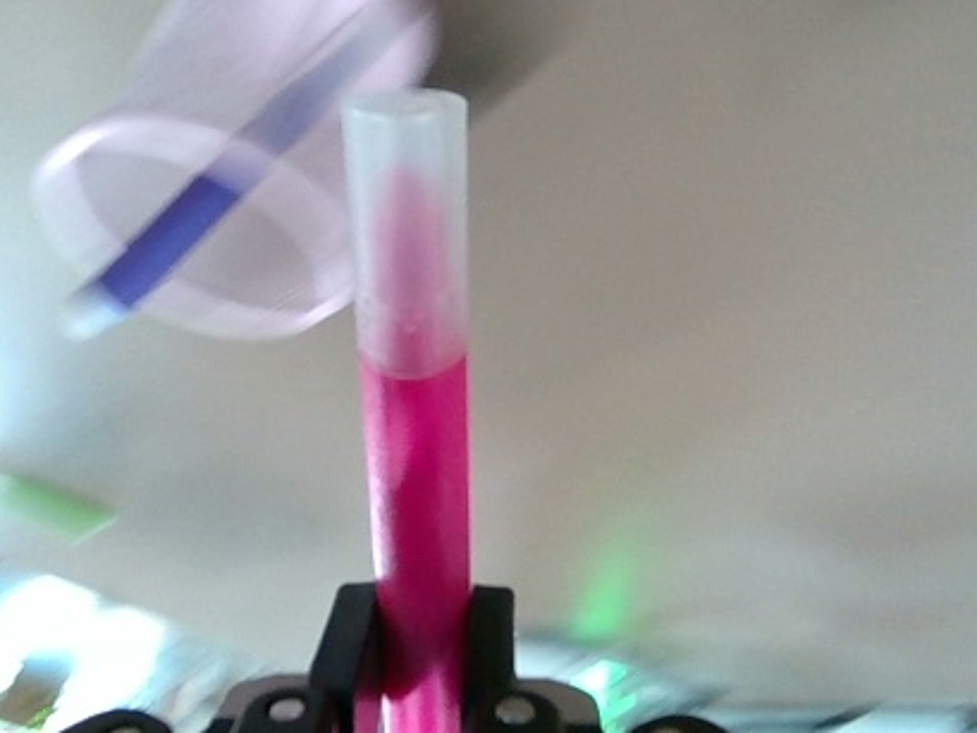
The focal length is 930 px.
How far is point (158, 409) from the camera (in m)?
0.629
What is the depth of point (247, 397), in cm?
57.7
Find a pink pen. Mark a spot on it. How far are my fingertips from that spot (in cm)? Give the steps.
Where the fingertips would meet: pixel (429, 643), depth ≈ 16.4 cm
Pink pen: pixel (402, 137), depth ≈ 11.5 cm
Ahead = object depth − fingertip depth = 11.5 − 16.4 = -4.9 cm
Right of the fingertips ≈ 0.0 cm
Down from the fingertips ≈ -8.1 cm
Straight-line distance = √(ahead² + right² + down²) = √((-4.9)² + 0.0² + (-8.1)²) = 9.5 cm
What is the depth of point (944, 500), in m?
0.475
